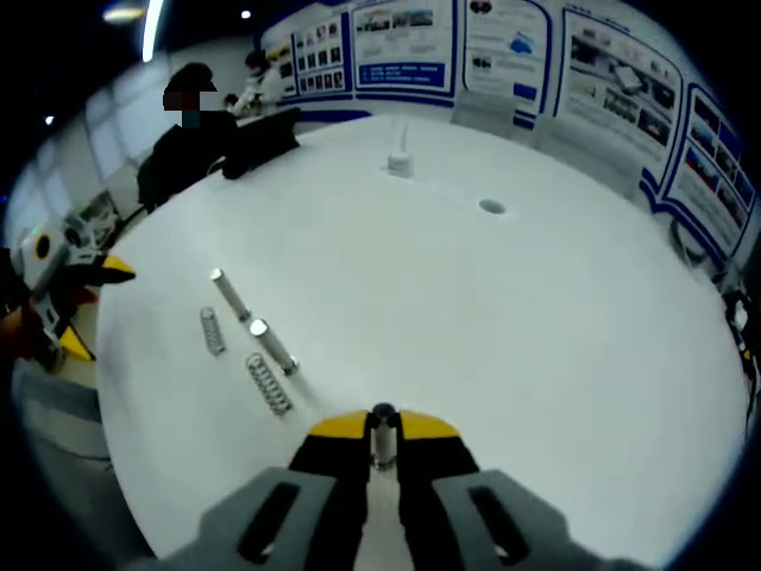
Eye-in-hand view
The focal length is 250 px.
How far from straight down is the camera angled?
42 deg

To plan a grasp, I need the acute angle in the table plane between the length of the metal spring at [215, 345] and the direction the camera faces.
35 deg

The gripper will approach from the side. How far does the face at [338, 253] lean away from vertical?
90 deg

